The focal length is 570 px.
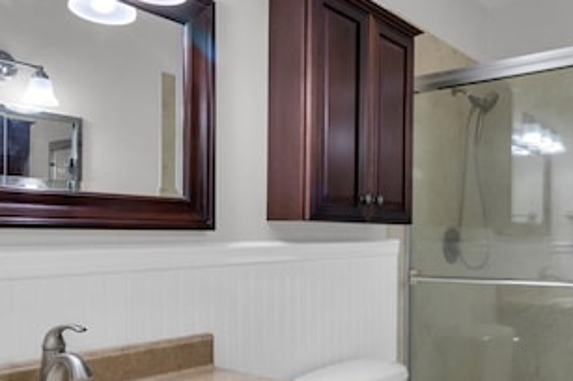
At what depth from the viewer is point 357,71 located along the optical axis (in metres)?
1.80

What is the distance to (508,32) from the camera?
2992mm

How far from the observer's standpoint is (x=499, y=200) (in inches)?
91.1

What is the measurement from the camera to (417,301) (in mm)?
2367

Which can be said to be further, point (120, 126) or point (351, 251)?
point (351, 251)

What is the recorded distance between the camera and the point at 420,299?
2.37m

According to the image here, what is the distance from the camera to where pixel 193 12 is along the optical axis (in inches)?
62.7

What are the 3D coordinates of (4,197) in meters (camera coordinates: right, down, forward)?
(-0.55, 0.02, 1.23)

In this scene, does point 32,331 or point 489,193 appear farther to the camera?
point 489,193

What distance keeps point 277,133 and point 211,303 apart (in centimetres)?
54

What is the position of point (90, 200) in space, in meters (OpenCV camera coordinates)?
(-0.43, 0.03, 1.36)

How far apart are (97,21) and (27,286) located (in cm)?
61

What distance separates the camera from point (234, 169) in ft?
5.53

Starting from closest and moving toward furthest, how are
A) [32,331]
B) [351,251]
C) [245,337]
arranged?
1. [32,331]
2. [245,337]
3. [351,251]

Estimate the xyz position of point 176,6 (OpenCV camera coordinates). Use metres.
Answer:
(-0.27, -0.45, 1.56)

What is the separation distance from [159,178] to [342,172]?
0.54 meters

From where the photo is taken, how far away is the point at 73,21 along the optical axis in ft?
4.51

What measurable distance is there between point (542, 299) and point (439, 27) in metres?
1.32

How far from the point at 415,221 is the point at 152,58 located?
1303mm

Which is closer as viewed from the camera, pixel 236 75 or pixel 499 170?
pixel 236 75

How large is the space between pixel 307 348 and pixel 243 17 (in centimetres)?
102

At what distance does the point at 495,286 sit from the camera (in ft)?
7.46

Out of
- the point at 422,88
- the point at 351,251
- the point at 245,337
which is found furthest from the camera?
the point at 422,88
